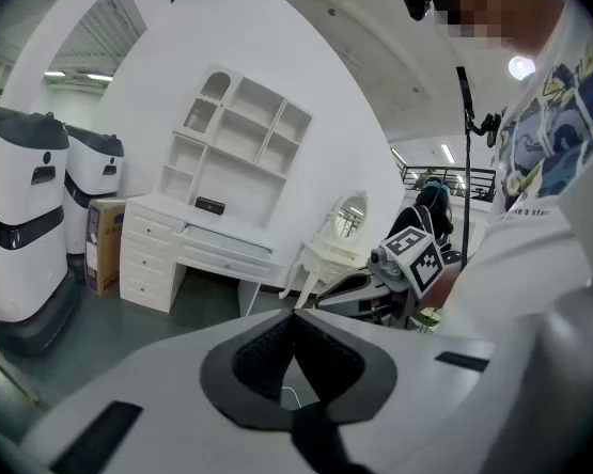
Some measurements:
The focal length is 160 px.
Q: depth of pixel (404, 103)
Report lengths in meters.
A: 2.75 meters
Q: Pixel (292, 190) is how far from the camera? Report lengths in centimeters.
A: 141 centimeters
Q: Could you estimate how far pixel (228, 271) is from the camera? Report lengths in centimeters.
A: 80 centimeters
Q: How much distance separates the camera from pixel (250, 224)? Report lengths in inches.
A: 53 inches
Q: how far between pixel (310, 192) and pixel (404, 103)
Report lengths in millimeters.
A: 3962 millimeters
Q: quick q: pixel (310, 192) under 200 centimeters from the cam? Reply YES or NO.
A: YES
